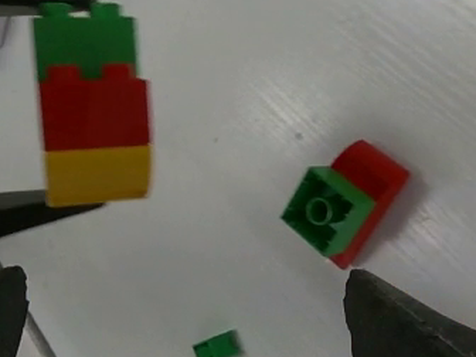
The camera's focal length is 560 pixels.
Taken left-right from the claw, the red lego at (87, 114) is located three centimetres left.
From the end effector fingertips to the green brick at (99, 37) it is eight centimetres.
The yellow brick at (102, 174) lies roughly four centimetres from the fingertips.
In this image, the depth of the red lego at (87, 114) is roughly sixteen centimetres.
